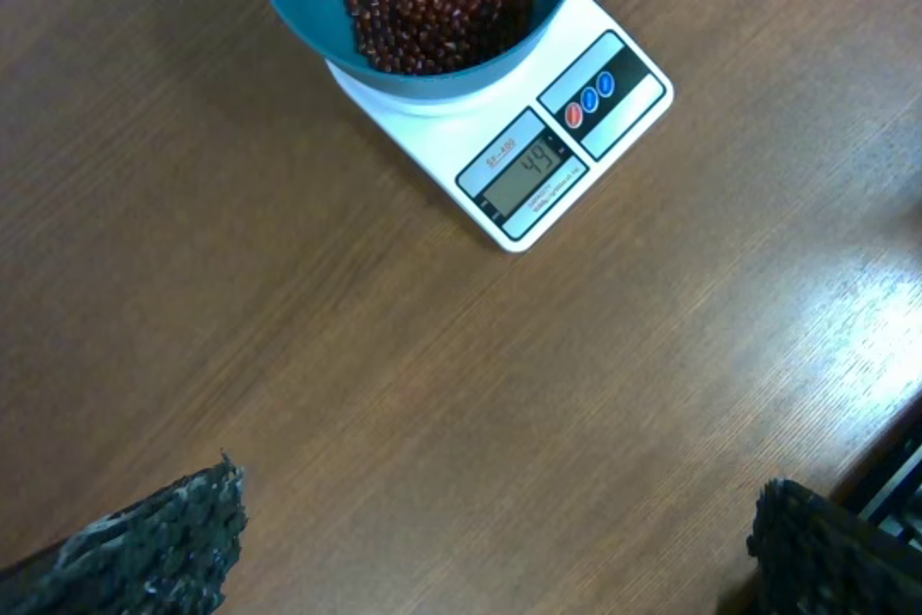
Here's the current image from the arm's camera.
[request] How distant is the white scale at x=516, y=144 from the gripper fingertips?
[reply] I'd put it at 0.287 m.
